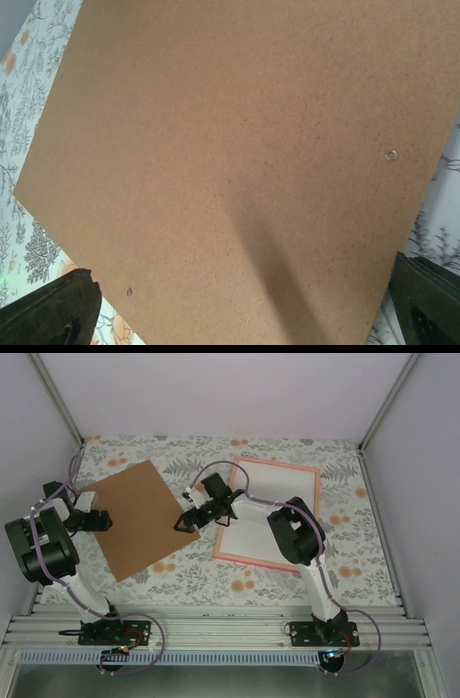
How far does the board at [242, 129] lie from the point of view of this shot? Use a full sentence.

The distance between the lens and the board at [242, 129] is 5.8 in.

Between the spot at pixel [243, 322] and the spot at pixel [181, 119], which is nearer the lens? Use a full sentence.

Between the spot at pixel [181, 119] and the spot at pixel [243, 322], the one closer to the camera is the spot at pixel [243, 322].

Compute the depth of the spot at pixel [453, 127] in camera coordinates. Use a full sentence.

Seen from the camera, the spot at pixel [453, 127] lies at a depth of 3.8 in.

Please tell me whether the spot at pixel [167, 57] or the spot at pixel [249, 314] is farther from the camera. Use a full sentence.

Comparing how far the spot at pixel [167, 57] and the spot at pixel [249, 314] are from the camera, the farther is the spot at pixel [167, 57].

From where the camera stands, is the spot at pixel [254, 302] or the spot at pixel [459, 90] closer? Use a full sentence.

Measured from the camera, the closer of the spot at pixel [254, 302] and the spot at pixel [459, 90] is the spot at pixel [459, 90].

